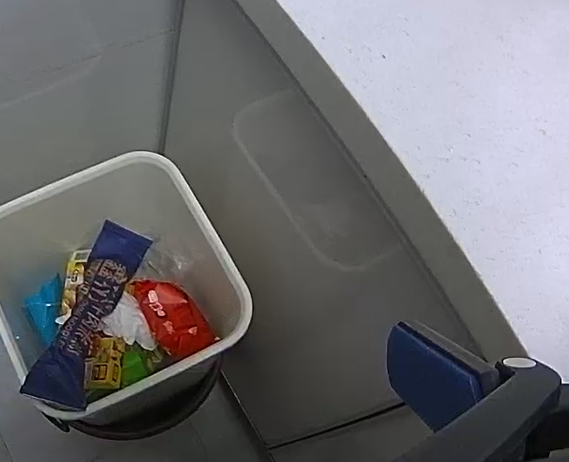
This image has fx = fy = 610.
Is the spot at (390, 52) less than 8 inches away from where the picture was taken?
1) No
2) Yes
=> 1)
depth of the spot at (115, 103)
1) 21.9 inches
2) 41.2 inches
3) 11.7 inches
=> 1)
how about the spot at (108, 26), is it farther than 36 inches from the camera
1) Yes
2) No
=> 2)
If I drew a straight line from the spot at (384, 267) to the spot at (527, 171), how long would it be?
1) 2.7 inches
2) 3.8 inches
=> 2)
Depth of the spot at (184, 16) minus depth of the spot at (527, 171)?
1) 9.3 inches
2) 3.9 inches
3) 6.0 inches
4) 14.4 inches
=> 3)
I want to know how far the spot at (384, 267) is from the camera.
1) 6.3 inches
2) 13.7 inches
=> 2)
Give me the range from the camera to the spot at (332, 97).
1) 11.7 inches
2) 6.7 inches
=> 1)
